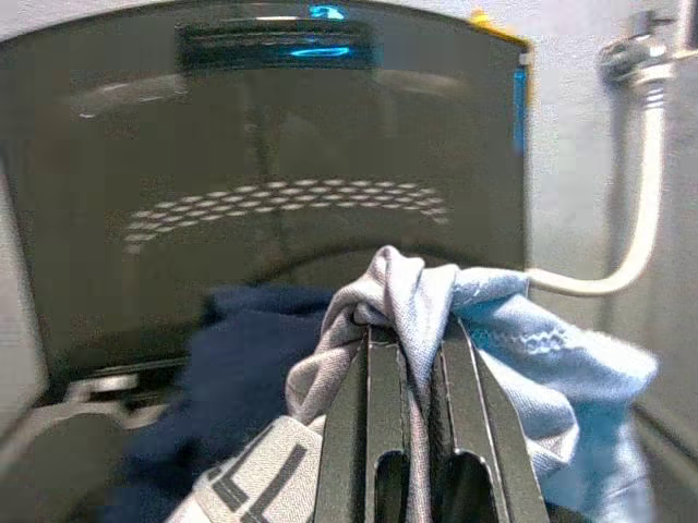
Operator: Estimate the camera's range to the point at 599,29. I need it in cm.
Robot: Its depth is about 58.8 centimetres.
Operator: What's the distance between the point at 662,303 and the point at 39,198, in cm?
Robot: Roughly 82.1 centimetres in a straight line.
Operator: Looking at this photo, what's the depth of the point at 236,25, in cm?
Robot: About 33.2 centimetres from the camera.
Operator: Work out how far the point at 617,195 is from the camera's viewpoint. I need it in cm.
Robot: Estimated at 66.1 centimetres.
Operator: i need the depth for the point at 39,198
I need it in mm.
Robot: The camera is 339 millimetres from the point at 39,198.
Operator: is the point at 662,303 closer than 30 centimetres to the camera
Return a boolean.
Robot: False
